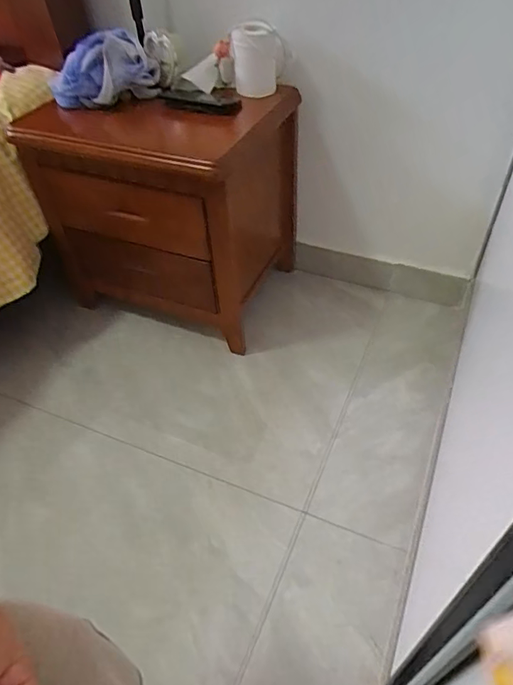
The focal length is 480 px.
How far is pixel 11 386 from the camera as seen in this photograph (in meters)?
1.100

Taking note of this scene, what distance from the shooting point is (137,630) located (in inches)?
30.56

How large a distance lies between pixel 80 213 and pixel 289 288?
561 millimetres

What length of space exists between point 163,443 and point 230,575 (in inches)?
11.72

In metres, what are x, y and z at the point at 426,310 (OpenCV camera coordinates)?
(0.445, -0.083, 1.245)

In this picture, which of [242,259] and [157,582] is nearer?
[157,582]

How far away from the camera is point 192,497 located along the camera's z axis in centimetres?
93.3

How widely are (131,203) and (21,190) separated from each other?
27.5cm

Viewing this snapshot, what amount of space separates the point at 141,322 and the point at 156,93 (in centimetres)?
52.0

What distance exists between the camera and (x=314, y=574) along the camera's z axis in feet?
2.690

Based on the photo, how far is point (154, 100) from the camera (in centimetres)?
97.2

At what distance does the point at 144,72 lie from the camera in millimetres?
962

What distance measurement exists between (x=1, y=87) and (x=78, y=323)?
1.753 feet

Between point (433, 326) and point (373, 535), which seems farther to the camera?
point (433, 326)

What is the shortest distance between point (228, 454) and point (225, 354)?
0.265m

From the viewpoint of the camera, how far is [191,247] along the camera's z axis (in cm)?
98.6

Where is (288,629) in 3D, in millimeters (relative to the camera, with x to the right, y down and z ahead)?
(52, 463, 770)

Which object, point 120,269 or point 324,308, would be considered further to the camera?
point 324,308

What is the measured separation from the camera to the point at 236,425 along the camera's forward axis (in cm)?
103.3

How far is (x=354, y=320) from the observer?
124.2 centimetres

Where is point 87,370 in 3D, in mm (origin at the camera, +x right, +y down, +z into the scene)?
(-400, 67, 1153)

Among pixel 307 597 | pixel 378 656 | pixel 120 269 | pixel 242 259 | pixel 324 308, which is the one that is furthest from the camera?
pixel 324 308

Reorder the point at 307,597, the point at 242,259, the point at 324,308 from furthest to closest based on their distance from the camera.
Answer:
the point at 324,308
the point at 242,259
the point at 307,597
